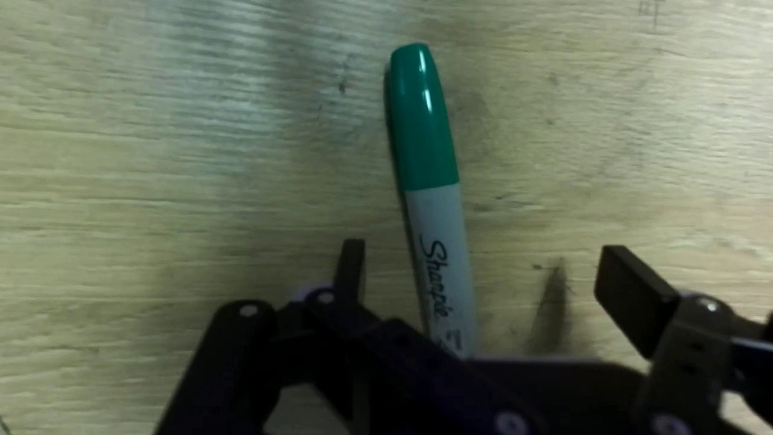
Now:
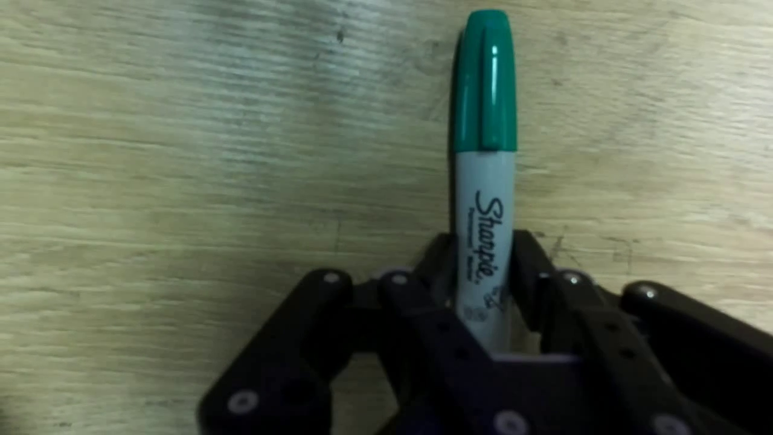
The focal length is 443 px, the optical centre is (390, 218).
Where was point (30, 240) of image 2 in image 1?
[48, 300]
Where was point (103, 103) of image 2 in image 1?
[114, 163]
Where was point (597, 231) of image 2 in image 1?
[590, 261]
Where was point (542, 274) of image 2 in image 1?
on the gripper
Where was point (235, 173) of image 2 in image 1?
[245, 224]
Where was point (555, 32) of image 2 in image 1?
[547, 73]
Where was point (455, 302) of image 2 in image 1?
on the gripper
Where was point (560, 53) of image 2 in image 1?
[552, 93]
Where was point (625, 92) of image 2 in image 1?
[614, 127]
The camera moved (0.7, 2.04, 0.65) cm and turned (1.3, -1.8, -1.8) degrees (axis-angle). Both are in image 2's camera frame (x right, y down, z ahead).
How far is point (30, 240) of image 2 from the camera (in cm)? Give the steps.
Match in image 1: (48, 300)
Lens distortion: small
Without the rotation = (48, 300) rotated by (-1.3, 1.8, 1.8) degrees = (66, 298)
Shift in y = 298 - 240 = 58 px
Pixels from centre = 298 - 218 = 80 px
Depth = (focal length × move down - pixels from centre × move ahead) / shift = (443 × 2.04 - 80 × 0.65) / 58 = (903.72 - 52) / 58 = 851.72 / 58 = 14.7 cm
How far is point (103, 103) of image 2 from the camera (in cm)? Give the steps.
Match in image 1: (114, 163)
Lens distortion: small
Without the rotation = (114, 163) rotated by (-1.3, 1.8, 1.8) degrees = (135, 166)
Shift in y = 166 - 103 = 63 px
Pixels from centre = 166 - 218 = -52 px
Depth = (focal length × move down - pixels from centre × move ahead) / shift = (443 × 2.04 - (-52) × 0.65) / 63 = (903.72 - (-33.8)) / 63 = 937.52 / 63 = 14.9 cm
